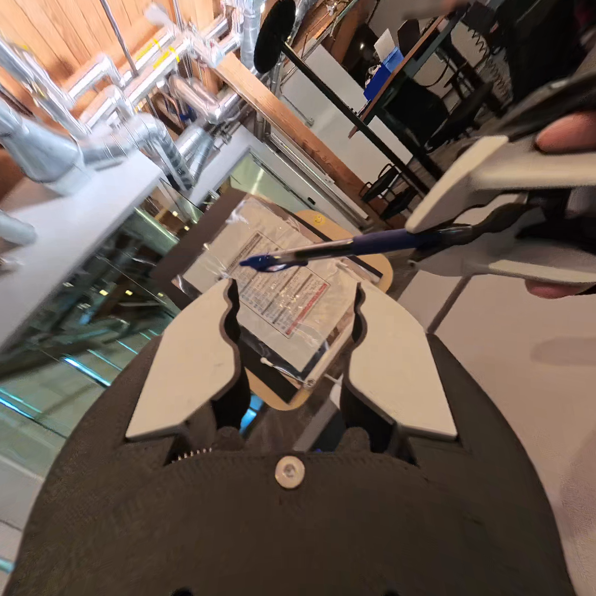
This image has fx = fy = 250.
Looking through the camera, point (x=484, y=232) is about 5 in away.
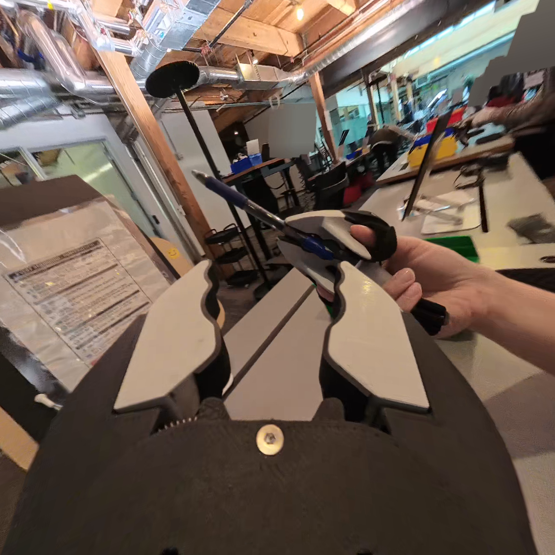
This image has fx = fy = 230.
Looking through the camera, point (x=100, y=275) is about 15 in away.
